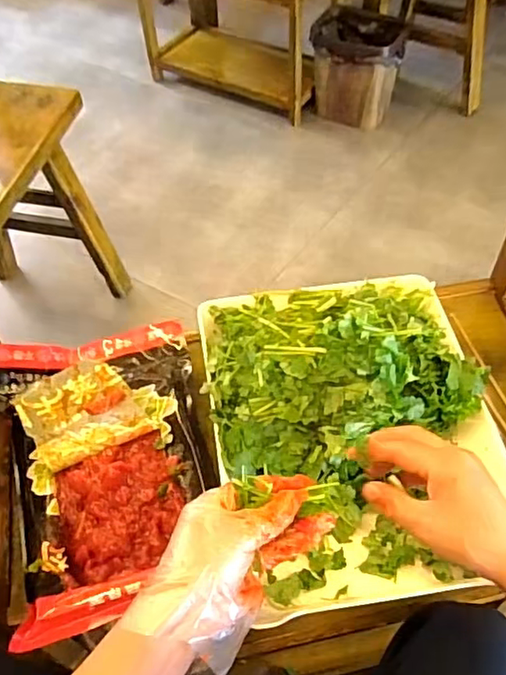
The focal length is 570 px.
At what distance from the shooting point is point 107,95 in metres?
2.23

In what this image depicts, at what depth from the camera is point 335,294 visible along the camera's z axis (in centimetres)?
57.9

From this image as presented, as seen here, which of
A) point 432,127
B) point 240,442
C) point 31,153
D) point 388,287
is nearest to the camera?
point 240,442

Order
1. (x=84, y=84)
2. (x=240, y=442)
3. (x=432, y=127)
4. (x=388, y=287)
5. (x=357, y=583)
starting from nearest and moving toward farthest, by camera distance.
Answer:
(x=357, y=583)
(x=240, y=442)
(x=388, y=287)
(x=432, y=127)
(x=84, y=84)

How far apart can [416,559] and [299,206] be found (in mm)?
1391

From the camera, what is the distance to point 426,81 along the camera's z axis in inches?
79.86

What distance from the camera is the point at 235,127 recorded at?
2.05 meters

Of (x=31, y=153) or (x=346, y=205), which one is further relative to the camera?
(x=346, y=205)

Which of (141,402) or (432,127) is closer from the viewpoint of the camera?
(141,402)

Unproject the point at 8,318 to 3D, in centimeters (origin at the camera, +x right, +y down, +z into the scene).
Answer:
(-66.5, -2.6, 168.3)

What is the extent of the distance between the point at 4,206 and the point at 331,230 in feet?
2.69

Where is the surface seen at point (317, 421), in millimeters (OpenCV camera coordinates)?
(56, 75, 486)

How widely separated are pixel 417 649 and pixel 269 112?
72.39 inches

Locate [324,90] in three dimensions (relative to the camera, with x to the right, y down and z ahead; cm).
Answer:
(22.6, -70.5, 197.7)

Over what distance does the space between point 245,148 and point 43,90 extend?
683mm

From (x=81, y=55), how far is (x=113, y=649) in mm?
2474

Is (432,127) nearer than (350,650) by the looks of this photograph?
No

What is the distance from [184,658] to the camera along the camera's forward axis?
31.5 cm

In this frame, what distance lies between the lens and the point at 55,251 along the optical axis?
1.67 meters

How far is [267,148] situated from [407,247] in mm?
600

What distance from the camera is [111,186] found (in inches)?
72.97

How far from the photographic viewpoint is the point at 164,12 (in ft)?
8.68

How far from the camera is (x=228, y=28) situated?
2469 mm
